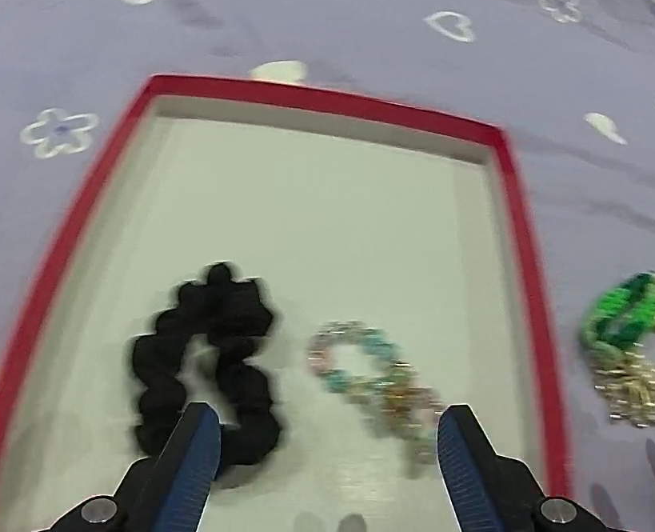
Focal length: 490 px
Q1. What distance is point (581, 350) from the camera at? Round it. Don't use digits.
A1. twenty-two centimetres

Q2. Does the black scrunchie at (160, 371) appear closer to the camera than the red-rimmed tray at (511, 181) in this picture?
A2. yes

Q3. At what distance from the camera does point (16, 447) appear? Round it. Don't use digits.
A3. fifteen centimetres

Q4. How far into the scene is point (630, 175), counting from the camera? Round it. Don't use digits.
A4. thirty-one centimetres

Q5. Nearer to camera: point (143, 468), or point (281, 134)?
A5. point (143, 468)

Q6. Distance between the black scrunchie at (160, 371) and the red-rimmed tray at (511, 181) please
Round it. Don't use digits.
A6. twenty centimetres

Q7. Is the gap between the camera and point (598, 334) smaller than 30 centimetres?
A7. yes

